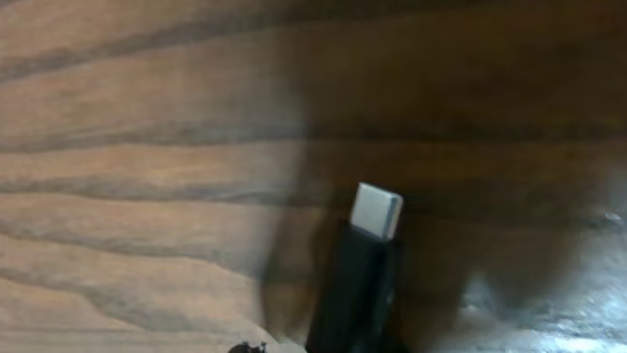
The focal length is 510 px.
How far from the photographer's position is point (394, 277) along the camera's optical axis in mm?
79

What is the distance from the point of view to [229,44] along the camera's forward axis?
0.252ft

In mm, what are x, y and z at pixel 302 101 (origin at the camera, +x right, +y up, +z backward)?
(-2, 11, -77)

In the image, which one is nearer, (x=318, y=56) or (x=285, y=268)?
(x=318, y=56)

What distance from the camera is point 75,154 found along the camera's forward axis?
9.8cm

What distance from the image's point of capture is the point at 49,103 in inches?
3.73

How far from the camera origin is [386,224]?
7.6 cm

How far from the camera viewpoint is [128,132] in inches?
3.60

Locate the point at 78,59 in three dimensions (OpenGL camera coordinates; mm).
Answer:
(-41, 20, -88)

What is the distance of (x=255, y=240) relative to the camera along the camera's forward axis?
93mm

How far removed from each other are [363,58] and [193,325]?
7.2 centimetres

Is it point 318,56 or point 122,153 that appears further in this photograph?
point 122,153

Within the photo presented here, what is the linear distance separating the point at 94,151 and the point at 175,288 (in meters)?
0.03

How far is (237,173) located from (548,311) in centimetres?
5.5

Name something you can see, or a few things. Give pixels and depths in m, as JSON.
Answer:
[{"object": "charger", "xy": [357, 271], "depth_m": 0.077}]

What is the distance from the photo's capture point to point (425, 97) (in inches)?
2.78

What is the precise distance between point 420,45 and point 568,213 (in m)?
0.03
